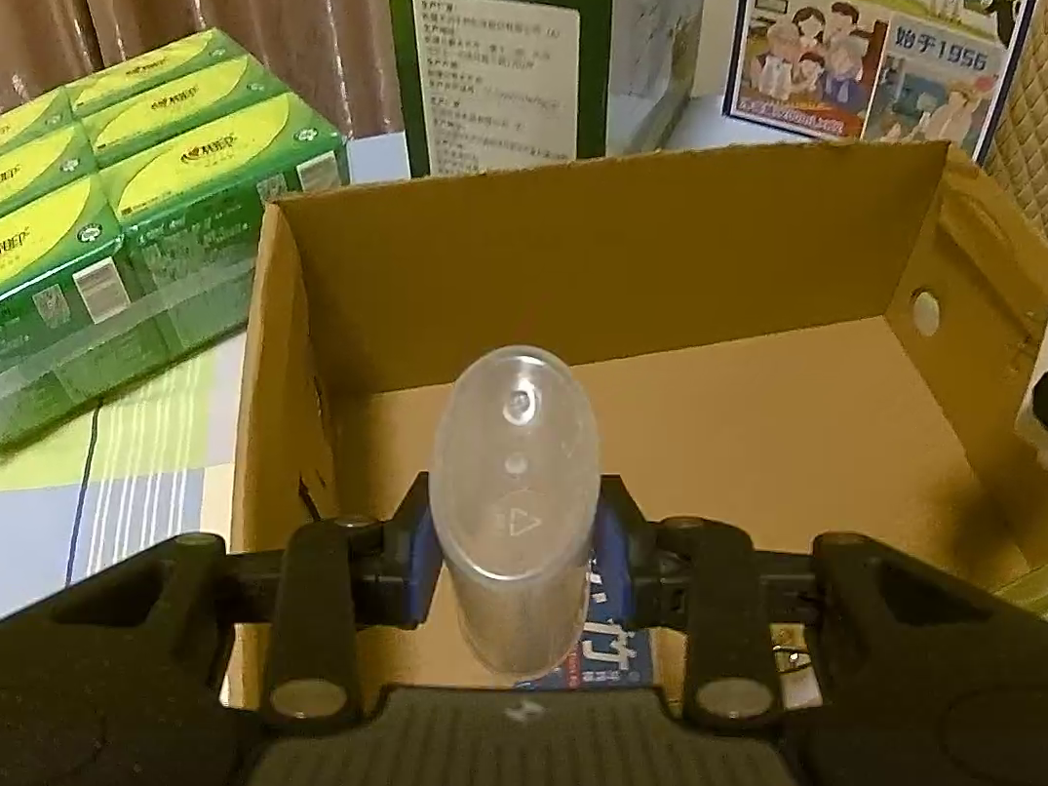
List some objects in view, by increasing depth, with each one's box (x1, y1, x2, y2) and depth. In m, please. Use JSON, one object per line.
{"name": "green and white box", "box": [101, 93, 347, 352], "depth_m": 0.337}
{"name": "green and white box", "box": [83, 55, 288, 167], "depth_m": 0.391}
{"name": "green and white box", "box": [65, 28, 246, 119], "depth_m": 0.430}

